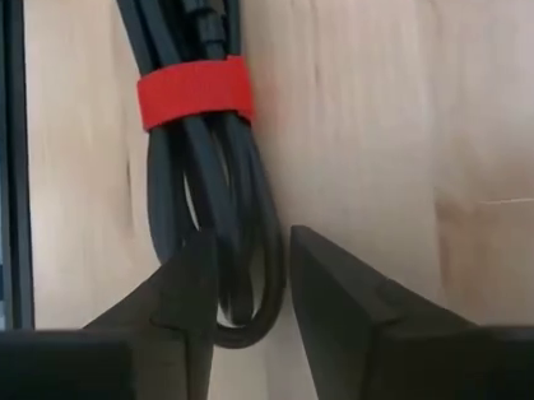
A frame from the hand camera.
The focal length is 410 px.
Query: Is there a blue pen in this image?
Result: no
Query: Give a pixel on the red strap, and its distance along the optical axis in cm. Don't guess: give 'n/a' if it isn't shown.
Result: x=193, y=93, 9.9 centimeters
